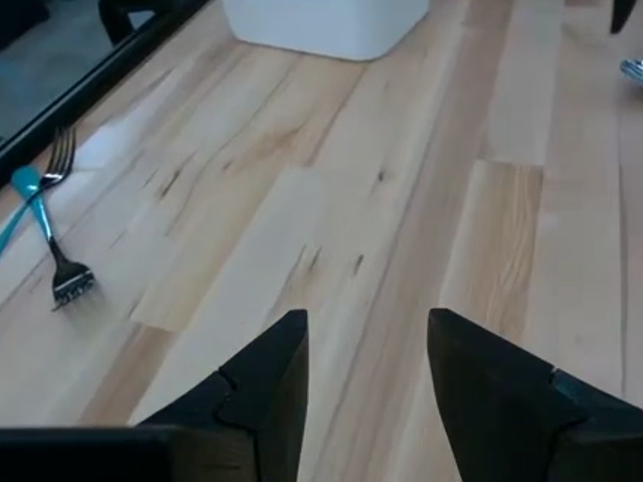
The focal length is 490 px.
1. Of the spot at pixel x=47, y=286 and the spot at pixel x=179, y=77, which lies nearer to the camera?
The spot at pixel x=47, y=286 is nearer.
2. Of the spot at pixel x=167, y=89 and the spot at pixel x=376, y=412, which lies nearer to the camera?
The spot at pixel x=376, y=412 is nearer.
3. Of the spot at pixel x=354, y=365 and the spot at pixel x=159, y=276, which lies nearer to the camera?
The spot at pixel x=354, y=365 is nearer.
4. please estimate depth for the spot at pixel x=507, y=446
7.0 centimetres.
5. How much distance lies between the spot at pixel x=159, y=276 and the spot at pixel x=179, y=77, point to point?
Approximately 25.8 centimetres.
